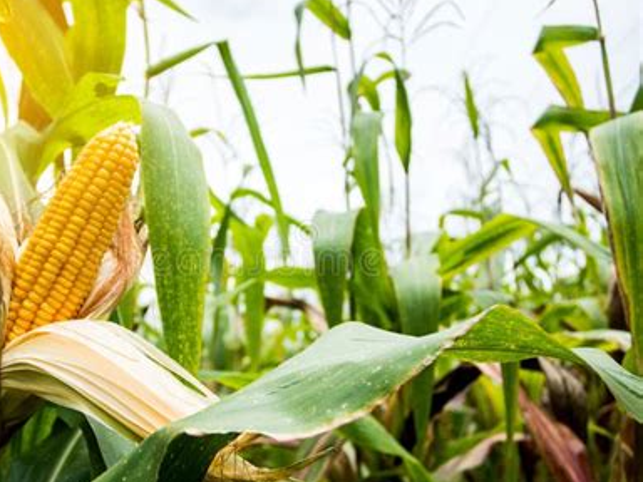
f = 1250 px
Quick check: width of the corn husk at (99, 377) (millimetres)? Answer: Approx. 63 mm
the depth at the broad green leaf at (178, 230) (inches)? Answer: Approx. 37.7 in
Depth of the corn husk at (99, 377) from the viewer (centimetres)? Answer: Approx. 83.3 cm
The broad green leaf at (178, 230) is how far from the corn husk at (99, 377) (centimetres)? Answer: Approx. 16.6 cm
